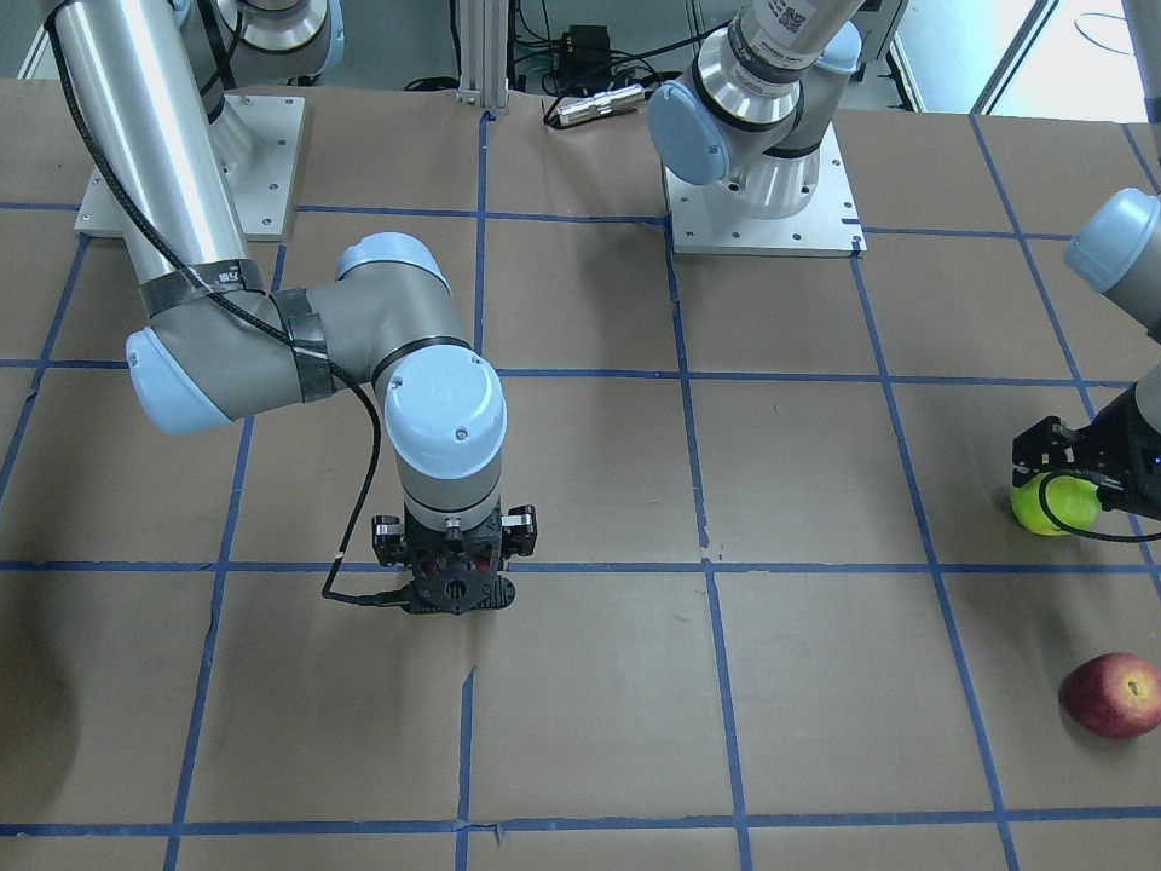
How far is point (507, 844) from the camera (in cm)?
72.7
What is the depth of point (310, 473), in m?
0.90
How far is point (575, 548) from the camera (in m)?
0.87
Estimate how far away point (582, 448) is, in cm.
92.7
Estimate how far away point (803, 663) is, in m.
0.82
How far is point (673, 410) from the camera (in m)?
0.95
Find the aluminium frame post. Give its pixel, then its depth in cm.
(484, 26), 108.9 cm
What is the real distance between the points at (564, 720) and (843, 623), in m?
0.30
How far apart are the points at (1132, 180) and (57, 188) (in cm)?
145.7
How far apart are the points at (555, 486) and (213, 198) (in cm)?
46.5
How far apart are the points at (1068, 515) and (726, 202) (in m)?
0.55
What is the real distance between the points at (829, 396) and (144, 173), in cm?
74.7
